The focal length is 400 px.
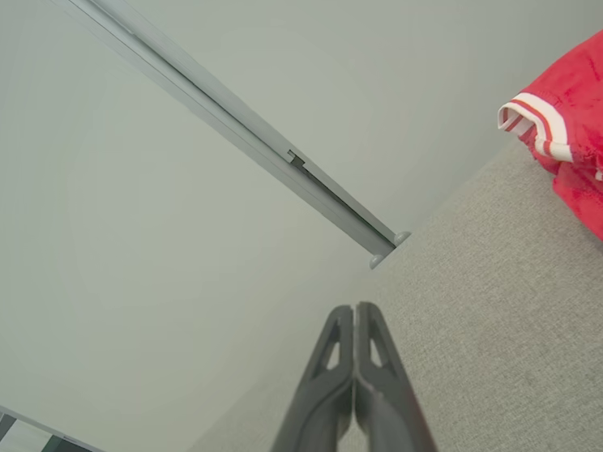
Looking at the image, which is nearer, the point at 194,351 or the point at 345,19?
the point at 345,19

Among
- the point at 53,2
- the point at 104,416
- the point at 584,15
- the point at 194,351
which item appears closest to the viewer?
the point at 584,15

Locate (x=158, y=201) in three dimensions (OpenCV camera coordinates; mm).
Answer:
(-279, -46, 823)

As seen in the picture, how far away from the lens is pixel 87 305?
942mm

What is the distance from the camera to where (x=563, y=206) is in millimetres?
265

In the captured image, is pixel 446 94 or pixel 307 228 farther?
pixel 307 228

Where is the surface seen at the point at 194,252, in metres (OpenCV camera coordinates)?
(-0.223, 0.056, 0.859)

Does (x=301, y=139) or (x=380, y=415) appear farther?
(x=301, y=139)

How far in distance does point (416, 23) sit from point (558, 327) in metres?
0.576

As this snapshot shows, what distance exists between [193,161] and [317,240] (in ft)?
0.901

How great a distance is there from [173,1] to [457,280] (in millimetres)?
623

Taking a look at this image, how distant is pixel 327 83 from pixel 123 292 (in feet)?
2.052

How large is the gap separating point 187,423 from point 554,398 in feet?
3.620

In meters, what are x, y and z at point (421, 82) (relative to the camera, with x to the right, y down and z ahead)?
(0.197, -0.238, 0.675)

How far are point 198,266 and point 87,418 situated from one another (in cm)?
62.9

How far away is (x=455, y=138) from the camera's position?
702 mm

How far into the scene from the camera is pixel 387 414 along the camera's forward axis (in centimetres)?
6.6

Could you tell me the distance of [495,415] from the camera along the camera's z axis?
197 mm

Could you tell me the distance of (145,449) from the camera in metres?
1.139

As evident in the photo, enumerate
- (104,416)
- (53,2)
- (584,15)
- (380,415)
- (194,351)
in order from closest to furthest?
(380,415)
(584,15)
(53,2)
(194,351)
(104,416)

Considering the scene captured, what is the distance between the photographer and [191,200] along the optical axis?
2.668 ft

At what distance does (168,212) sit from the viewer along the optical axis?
829mm

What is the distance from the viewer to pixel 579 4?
0.598 metres
